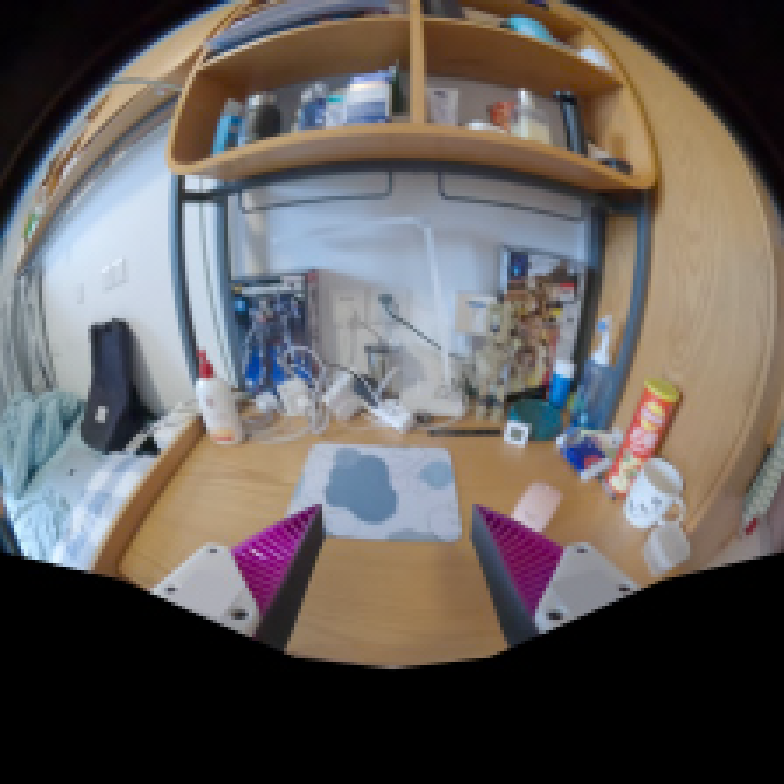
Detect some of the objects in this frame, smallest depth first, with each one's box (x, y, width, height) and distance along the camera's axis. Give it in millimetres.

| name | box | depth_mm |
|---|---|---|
| red chip can | [602, 378, 77, 119] | 369 |
| pink computer mouse | [511, 483, 53, 49] | 418 |
| white pump bottle | [196, 350, 49, 94] | 532 |
| blue bottle | [570, 315, 42, 115] | 538 |
| small white digital clock | [504, 420, 28, 28] | 575 |
| white power strip | [364, 399, 52, 35] | 619 |
| blue bottle | [550, 360, 24, 50] | 626 |

